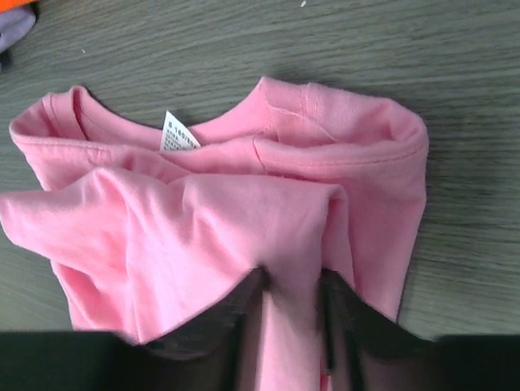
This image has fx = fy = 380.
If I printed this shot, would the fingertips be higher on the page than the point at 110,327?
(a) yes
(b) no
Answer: a
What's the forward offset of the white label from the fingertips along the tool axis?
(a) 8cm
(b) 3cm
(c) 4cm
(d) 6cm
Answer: a
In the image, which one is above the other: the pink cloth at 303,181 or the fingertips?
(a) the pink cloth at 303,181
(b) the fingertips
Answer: a
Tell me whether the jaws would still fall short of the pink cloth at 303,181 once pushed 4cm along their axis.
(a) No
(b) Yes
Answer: a
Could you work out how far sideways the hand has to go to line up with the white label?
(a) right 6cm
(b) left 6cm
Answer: b
